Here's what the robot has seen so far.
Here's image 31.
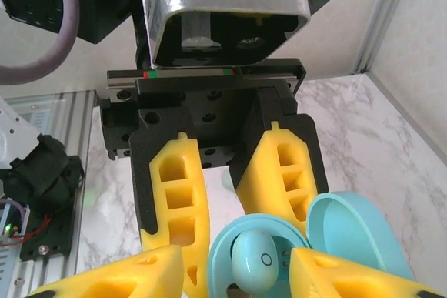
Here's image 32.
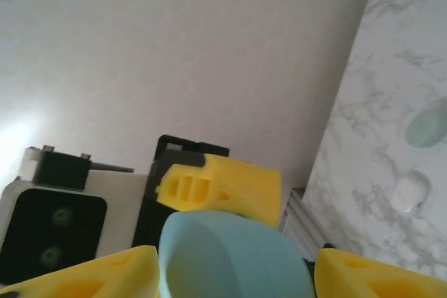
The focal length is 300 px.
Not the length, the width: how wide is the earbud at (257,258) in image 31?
15 mm
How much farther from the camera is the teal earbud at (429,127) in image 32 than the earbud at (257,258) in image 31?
328 mm
